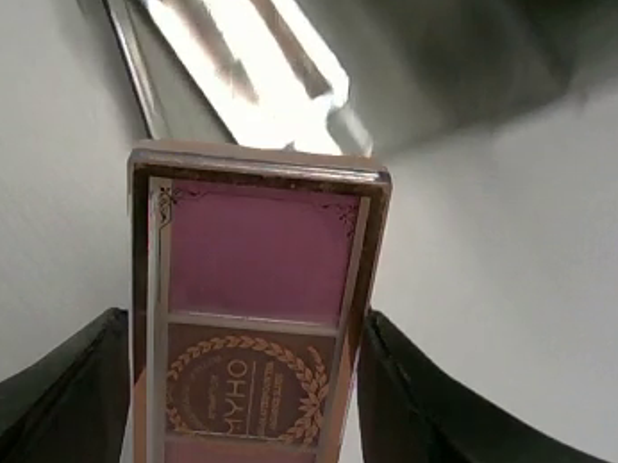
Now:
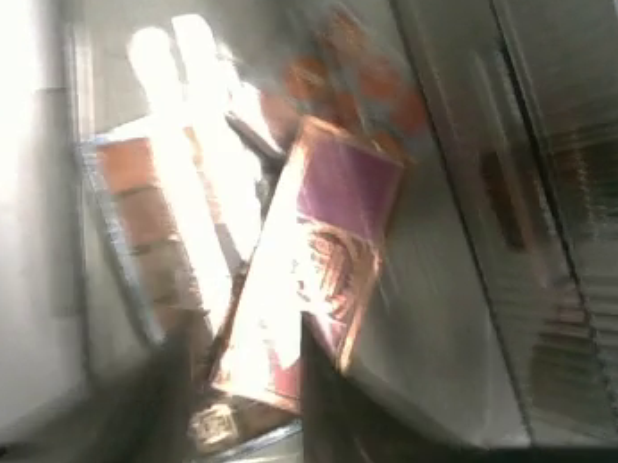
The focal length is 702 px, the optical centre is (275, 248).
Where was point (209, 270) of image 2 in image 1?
out of view
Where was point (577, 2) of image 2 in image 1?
out of view
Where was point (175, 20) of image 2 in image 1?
out of view
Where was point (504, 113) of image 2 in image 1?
out of view
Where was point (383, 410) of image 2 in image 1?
on the gripper
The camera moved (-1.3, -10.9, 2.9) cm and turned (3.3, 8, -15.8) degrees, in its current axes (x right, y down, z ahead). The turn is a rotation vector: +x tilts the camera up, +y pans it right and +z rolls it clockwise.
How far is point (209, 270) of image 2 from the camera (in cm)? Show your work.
Match in image 1: out of view, so can't triangulate
Depth by eye: about 27.6 cm
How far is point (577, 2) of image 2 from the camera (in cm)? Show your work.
Match in image 1: out of view, so can't triangulate
Depth by eye: about 16.1 cm
